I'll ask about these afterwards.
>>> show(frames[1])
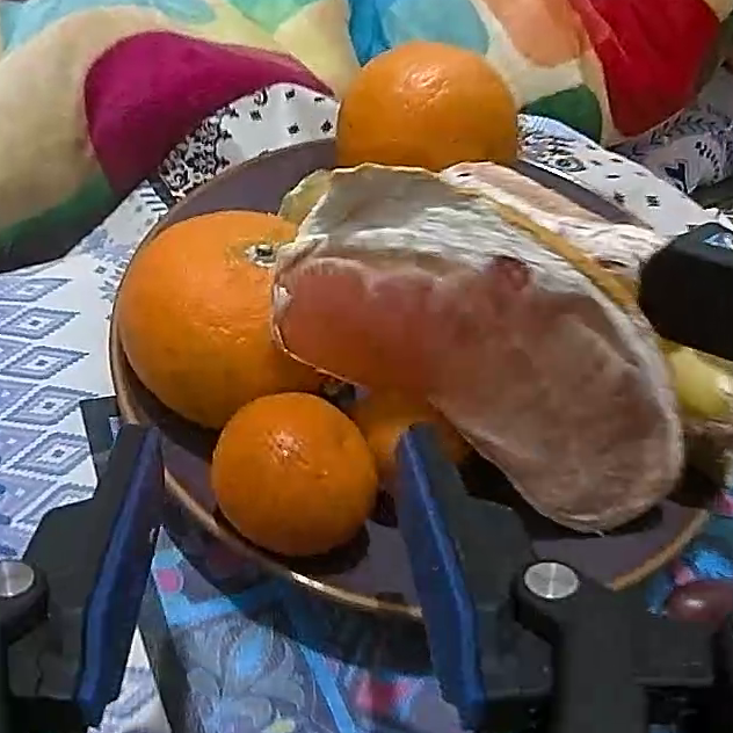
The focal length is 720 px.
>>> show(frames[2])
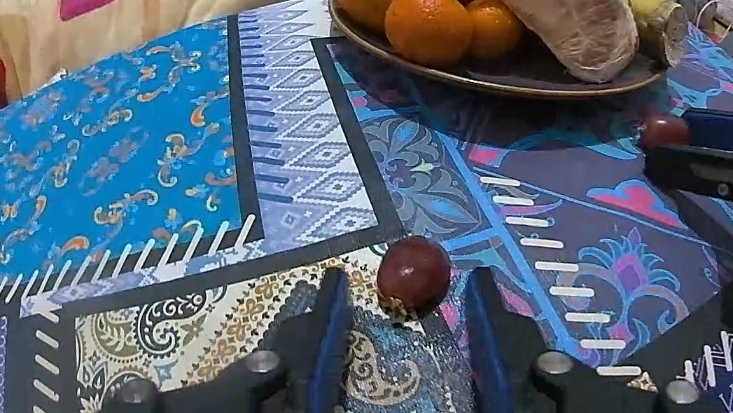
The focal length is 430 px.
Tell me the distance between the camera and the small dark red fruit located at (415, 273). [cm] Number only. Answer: 12.1
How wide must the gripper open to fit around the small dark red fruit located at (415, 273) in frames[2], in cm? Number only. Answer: 2.2
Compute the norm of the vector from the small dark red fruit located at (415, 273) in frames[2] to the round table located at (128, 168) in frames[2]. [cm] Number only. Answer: 13.5
